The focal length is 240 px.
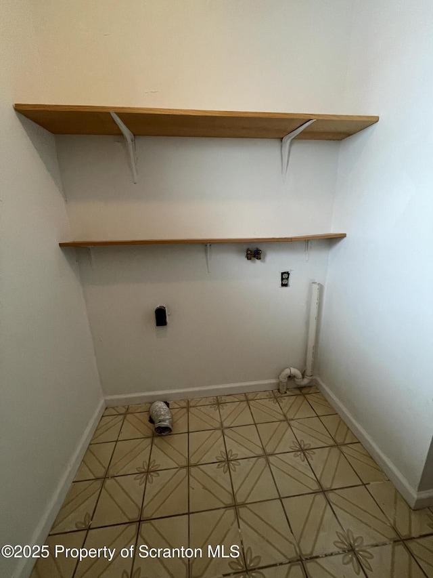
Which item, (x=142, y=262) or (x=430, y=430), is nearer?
(x=430, y=430)

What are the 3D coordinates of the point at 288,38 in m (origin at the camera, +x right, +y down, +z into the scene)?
(0.38, -1.30, 1.23)

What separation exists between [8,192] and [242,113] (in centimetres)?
98

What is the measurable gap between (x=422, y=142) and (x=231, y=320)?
4.17 feet

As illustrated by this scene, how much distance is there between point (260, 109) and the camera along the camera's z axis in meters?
1.29

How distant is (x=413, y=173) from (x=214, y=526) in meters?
1.71

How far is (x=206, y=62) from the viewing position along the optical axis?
3.96ft

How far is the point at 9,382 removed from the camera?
0.85m

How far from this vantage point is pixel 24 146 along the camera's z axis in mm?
979

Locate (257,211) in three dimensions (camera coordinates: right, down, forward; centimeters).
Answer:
(25, -47, 145)

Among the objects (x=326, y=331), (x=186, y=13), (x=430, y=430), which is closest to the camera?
(x=430, y=430)

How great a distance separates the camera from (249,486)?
3.82ft

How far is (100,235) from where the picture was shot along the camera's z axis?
1358mm

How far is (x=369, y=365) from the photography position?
1289mm

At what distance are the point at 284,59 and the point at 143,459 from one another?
2.29 m

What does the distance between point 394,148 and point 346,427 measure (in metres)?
1.56

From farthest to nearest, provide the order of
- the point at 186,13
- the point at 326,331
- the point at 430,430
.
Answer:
the point at 326,331, the point at 186,13, the point at 430,430

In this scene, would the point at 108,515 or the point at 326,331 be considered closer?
the point at 108,515

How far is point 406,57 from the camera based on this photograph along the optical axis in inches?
38.1

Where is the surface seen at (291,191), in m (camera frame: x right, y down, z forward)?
(0.46, -0.60, 1.44)

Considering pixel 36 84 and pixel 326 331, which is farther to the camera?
pixel 326 331

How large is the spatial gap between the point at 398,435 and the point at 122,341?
5.25 feet

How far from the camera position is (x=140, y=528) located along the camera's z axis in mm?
1021
